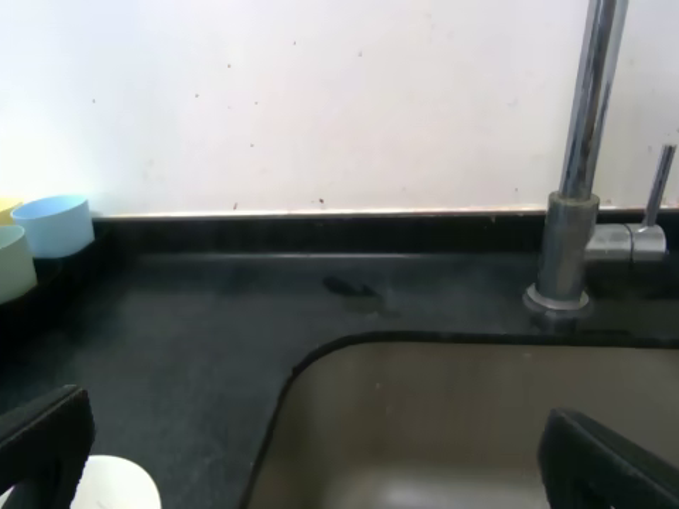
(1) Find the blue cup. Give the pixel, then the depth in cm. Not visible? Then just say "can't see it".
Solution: x=53, y=224, 46 cm
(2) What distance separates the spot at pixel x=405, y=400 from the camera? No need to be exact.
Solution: ~32 cm
